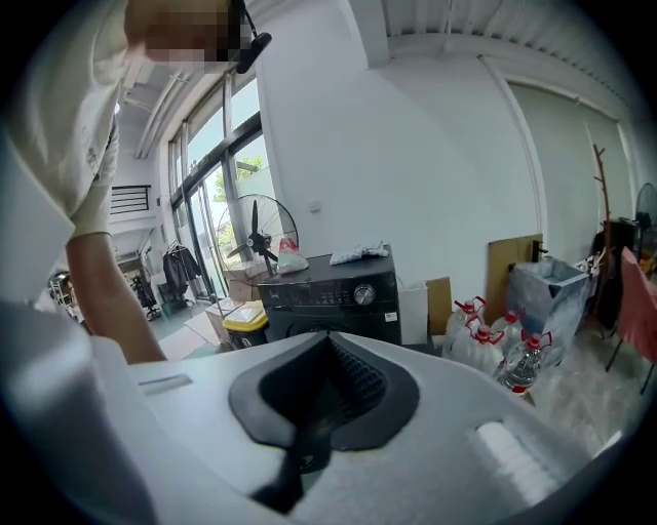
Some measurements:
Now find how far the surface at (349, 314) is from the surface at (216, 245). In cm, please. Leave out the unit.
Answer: 264
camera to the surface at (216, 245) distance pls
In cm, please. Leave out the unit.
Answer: 226
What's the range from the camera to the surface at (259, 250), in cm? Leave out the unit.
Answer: 118
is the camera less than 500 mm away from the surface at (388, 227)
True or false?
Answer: False
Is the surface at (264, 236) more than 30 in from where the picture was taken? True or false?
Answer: True
